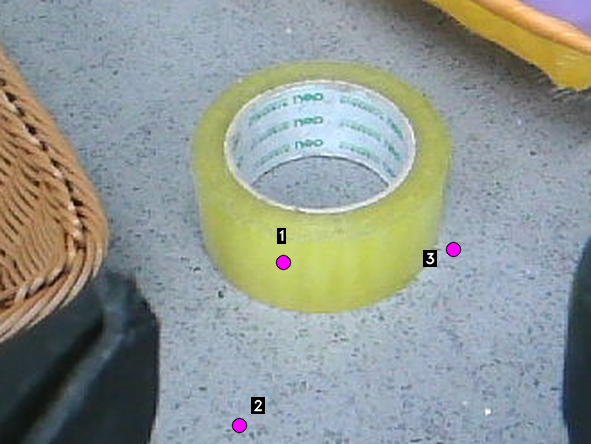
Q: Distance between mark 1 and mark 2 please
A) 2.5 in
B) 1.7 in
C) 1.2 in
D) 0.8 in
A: A
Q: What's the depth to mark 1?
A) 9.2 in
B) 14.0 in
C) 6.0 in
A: B
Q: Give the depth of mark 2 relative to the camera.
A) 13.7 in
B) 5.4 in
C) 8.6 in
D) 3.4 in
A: A
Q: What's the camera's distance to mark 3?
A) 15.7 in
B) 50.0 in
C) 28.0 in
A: A
